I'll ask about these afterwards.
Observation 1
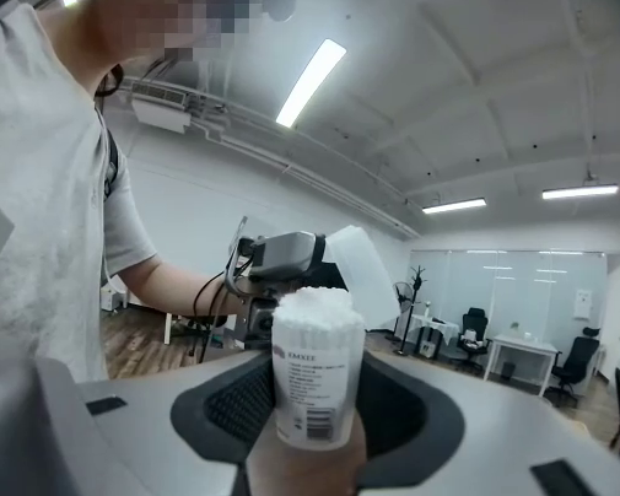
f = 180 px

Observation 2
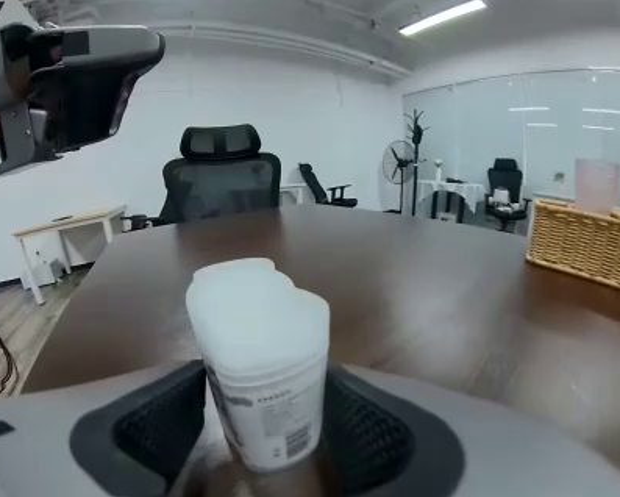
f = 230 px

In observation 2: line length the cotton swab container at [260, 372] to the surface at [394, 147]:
4.76 m.
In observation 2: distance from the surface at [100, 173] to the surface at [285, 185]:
2.41 m.
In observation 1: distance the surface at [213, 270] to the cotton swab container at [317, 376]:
3.00 m.
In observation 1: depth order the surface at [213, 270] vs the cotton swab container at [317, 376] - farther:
The surface at [213, 270].
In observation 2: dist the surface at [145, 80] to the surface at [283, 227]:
3.10 m.
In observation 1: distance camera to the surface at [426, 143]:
2.64 m.
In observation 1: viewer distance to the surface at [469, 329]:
2.59 m.
